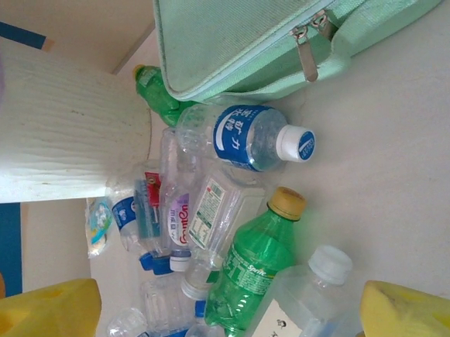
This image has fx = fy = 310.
Using the wrist camera's axes, express the position of the green plastic bottle near [262, 245] relative to the mint green case near [230, 50] as left/right, up/down and forward/back distances. Use inches. A rough figure will do. Positive means left and up and forward.
[-1, -6, 1]
Is the robot hand farther right than the yellow cap near [286, 203]?
No
Picture-wise, does getting the mint green case near [230, 50] to the yellow cap near [286, 203] require moving it down or up?
down
